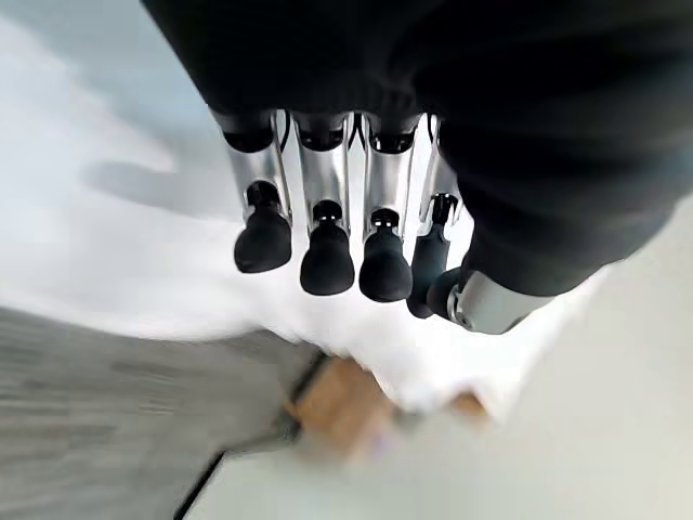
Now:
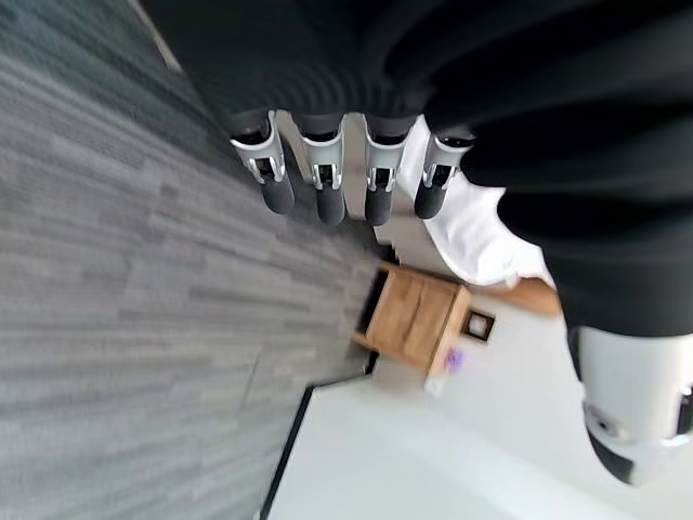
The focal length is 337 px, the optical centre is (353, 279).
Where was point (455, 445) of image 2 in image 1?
out of view
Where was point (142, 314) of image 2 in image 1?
[51, 386]
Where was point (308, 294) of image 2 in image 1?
[238, 366]
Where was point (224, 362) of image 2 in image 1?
[128, 430]
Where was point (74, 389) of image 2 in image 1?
out of view
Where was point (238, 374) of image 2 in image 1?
[141, 442]
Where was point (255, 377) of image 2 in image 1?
[158, 445]
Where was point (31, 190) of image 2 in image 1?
out of view
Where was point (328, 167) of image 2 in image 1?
on the gripper
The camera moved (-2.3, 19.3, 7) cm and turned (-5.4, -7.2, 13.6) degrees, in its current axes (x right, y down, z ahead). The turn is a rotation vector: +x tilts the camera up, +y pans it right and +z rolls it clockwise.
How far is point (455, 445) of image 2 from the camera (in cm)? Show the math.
Match in image 1: out of view, so can't triangulate
Depth ≈ 126.8 cm
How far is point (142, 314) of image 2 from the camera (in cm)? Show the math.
Match in image 1: (51, 386)
Lens distortion: small
Corrected for the turn = (51, 386) rotated by (5.4, 7.2, -13.6) degrees = (152, 399)
Parallax in y = 399 − 314 = 85 px
Pixels from centre = 399 − 279 = 120 px
Depth = (focal length × move down − pixels from centre × move ahead) / parallax = (337 × 19.3 − 120 × 7) / 85 = (6504.1 − 840) / 85 = 5664.1 / 85 = 66.6 cm
